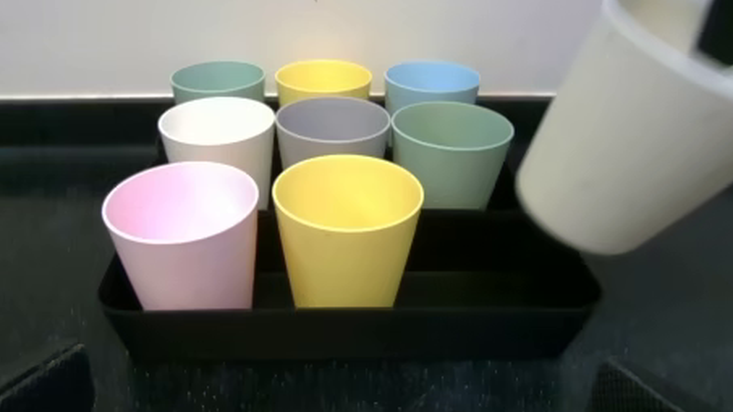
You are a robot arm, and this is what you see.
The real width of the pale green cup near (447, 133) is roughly 6 cm.
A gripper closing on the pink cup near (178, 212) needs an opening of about 6 cm.
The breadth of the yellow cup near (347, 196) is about 6 cm.
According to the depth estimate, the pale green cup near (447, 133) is 36 cm from the camera.
